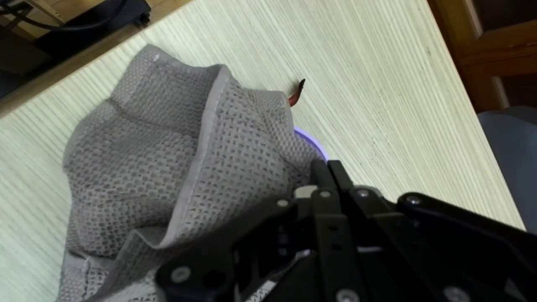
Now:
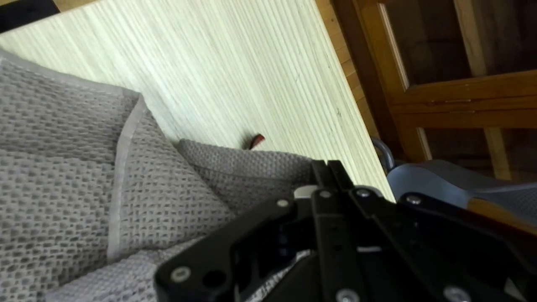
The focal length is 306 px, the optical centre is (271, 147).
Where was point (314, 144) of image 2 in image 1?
[406, 81]
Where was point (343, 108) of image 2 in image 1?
[433, 47]
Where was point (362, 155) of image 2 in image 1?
[451, 91]
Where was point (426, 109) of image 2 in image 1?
[503, 55]
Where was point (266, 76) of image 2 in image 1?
[364, 22]
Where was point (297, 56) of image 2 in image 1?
[389, 1]
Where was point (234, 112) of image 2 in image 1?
[340, 56]
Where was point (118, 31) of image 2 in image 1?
out of view
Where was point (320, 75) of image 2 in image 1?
[411, 17]
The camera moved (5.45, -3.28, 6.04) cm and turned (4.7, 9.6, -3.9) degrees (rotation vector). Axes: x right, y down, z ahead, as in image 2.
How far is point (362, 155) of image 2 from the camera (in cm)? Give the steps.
In image 1: (451, 91)
Lens distortion: small
Corrected for the turn = (451, 91) rotated by (-4.7, -9.6, 3.9) degrees = (389, 130)
Disparity in x = 389 - 362 = 27 px
Pixels from centre = 389 - 271 = 118 px
Depth = (focal length * move right - pixels from centre * move ahead) / disparity = (306 * 5.45 - 118 * 6.04) / 27 = (1667.7 - 712.72) / 27 = 954.98 / 27 = 35.4 cm
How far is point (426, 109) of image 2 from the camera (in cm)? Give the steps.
In image 1: (503, 55)
Lens distortion: small
Corrected for the turn = (503, 55) rotated by (-4.7, -9.6, 3.9) degrees = (432, 102)
Disparity in y = 102 - 109 = -7 px, too small to triangulate
Depth by eye: about 113.9 cm
